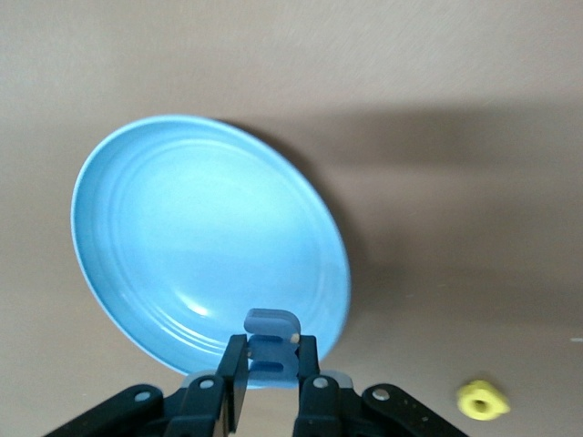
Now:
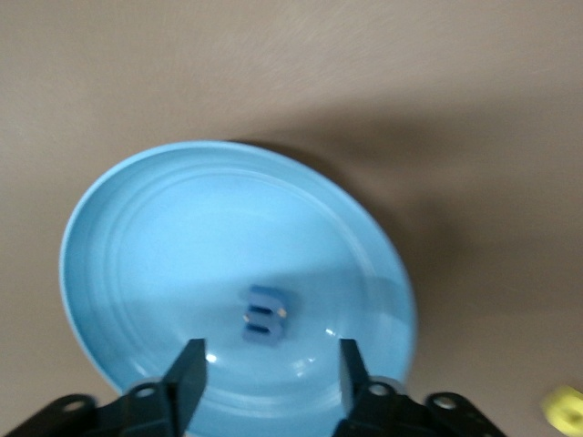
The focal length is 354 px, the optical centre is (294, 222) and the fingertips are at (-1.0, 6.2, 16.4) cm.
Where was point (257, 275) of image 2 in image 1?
[231, 235]
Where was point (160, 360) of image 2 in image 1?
[146, 297]
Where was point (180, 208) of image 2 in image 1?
[176, 170]
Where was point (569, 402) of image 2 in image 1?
[481, 393]
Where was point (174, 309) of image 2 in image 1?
[162, 256]
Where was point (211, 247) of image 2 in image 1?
[198, 206]
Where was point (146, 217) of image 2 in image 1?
[147, 172]
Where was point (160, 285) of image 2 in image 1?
[153, 232]
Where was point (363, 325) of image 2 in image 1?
[310, 303]
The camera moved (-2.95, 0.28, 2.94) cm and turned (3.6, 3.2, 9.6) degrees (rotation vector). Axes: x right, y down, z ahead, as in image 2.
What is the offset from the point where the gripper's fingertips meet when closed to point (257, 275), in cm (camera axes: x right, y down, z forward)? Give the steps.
In image 1: (231, 235)
Lens distortion: small
Without the rotation = (231, 235) rotated by (-3.6, -3.2, -9.6) degrees = (215, 270)
Parallax in x = 215 - 257 = -42 px
Pixels from centre = 215 - 294 = -79 px
Depth = (focal length × move right - pixels from centre × move ahead) / parallax = (354 × (-2.95) - (-79) × 2.94) / (-42) = (-1044.3 - (-232.26)) / (-42) = -812.04 / (-42) = 19.3 cm
Right of the camera = (x - centre x) × depth / focal length = (257 - 294) × 19.3 / 354 = -2.0 cm
Down from the camera = (y - centre y) × depth / focal length = (275 - 222) × 19.3 / 354 = 2.9 cm
Offset = (right, down, depth) - fingertips = (-2.0, 2.9, 19.3) - (-1.0, 6.2, 16.4) = (-1.0, -3.3, 2.9) cm
Between the fingers? no
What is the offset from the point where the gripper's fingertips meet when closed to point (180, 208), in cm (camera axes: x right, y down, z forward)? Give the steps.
In image 1: (176, 170)
Lens distortion: small
Without the rotation = (176, 170) rotated by (-3.6, -3.2, -9.6) degrees = (149, 214)
Parallax in x = 149 - 180 = -31 px
Pixels from centre = 149 - 294 = -145 px
Depth = (focal length × move right - pixels from centre × move ahead) / parallax = (354 × (-2.95) - (-145) × 2.94) / (-31) = (-1044.3 - (-426.3)) / (-31) = -618 / (-31) = 19.9 cm
Right of the camera = (x - centre x) × depth / focal length = (180 - 294) × 19.9 / 354 = -6.4 cm
Down from the camera = (y - centre y) × depth / focal length = (208 - 222) × 19.9 / 354 = -0.8 cm
Offset = (right, down, depth) - fingertips = (-6.4, -0.8, 19.9) - (-1.0, 6.2, 16.4) = (-5.4, -7.0, 3.5) cm
Between the fingers? no
